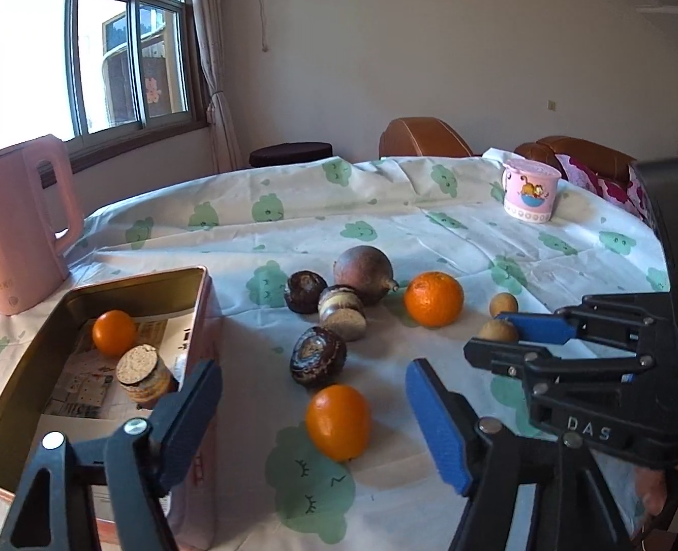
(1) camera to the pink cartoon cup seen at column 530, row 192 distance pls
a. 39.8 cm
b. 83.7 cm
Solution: a
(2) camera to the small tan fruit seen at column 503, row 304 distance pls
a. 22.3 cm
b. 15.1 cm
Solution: a
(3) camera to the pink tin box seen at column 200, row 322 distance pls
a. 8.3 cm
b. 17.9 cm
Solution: b
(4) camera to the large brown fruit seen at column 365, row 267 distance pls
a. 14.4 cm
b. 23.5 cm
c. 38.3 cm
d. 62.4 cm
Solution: b
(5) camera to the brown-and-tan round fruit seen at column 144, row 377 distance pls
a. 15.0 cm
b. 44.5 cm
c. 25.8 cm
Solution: a
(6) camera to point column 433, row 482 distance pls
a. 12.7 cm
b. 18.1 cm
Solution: a
